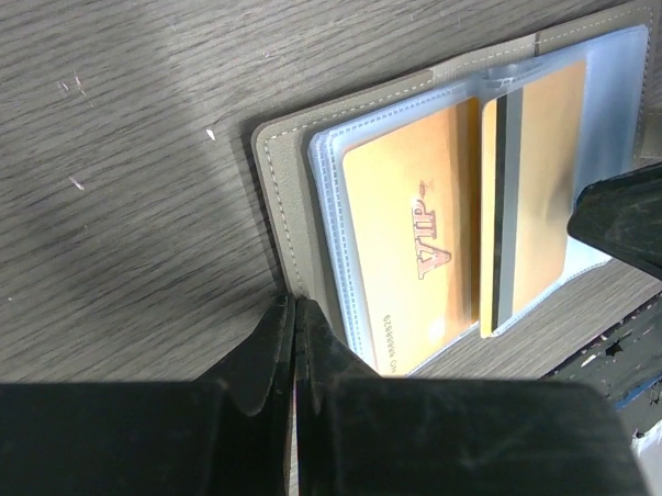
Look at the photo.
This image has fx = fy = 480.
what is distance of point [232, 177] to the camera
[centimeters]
12.8 centimeters
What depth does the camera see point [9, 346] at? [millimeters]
115 millimeters
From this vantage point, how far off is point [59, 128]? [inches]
4.1 inches
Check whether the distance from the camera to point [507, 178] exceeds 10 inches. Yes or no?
No
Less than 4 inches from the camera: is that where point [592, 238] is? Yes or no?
No
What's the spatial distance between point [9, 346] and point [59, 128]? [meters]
0.057 meters
